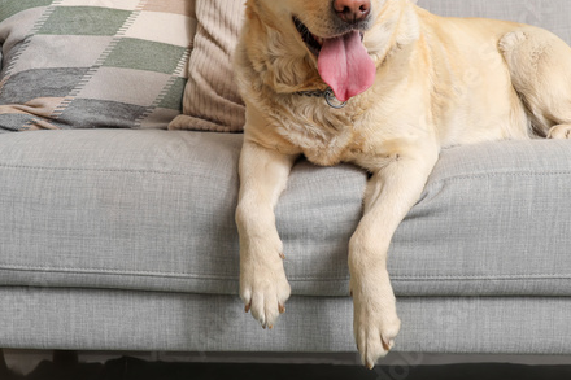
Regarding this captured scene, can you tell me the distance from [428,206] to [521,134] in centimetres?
64

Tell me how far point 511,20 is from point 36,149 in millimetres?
1248

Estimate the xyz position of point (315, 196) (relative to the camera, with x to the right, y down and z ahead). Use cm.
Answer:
(5, 1, 137)

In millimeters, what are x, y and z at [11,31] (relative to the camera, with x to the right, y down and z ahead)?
(-638, -371, 1856)

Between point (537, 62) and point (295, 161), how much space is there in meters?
0.67

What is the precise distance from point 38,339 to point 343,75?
2.37ft

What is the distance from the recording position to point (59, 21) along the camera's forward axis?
1852 millimetres

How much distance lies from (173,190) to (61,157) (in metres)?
0.22

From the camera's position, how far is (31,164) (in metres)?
1.44

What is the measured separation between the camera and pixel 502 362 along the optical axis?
1.83 metres

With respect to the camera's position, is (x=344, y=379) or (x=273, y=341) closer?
(x=273, y=341)

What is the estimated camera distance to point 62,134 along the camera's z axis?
1.61 meters

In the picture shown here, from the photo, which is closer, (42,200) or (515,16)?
(42,200)

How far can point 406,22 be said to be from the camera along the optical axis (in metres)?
1.51

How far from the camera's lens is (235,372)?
1.80 metres

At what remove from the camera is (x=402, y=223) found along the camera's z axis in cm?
135

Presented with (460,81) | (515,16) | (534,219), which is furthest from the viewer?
(515,16)

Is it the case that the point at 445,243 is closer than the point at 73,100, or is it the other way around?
the point at 445,243

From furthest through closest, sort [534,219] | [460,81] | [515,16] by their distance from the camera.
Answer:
[515,16] > [460,81] > [534,219]

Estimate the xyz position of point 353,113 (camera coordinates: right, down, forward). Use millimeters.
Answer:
(125, -141, 1435)

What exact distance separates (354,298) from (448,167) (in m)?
0.30

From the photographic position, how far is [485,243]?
1341 mm

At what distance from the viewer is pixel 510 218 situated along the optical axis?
1.33 metres
